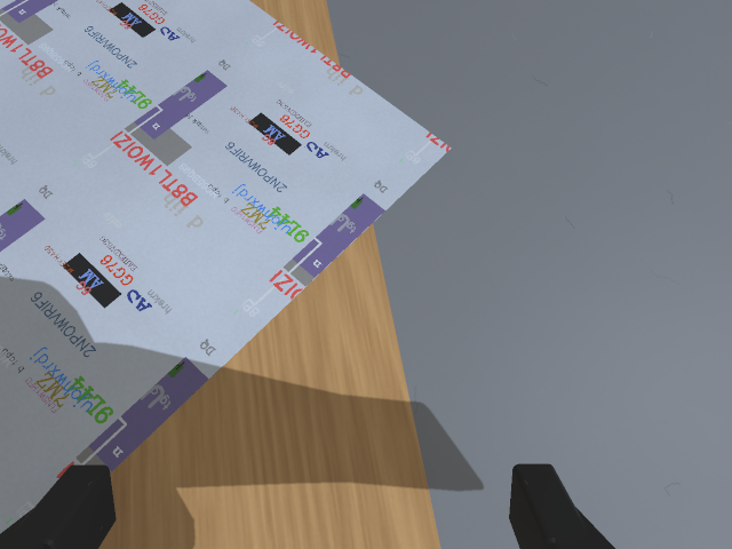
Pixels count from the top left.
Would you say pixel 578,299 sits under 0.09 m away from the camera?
No
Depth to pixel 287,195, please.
~146 mm
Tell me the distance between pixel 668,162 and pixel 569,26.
~54 mm
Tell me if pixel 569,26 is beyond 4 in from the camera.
Yes
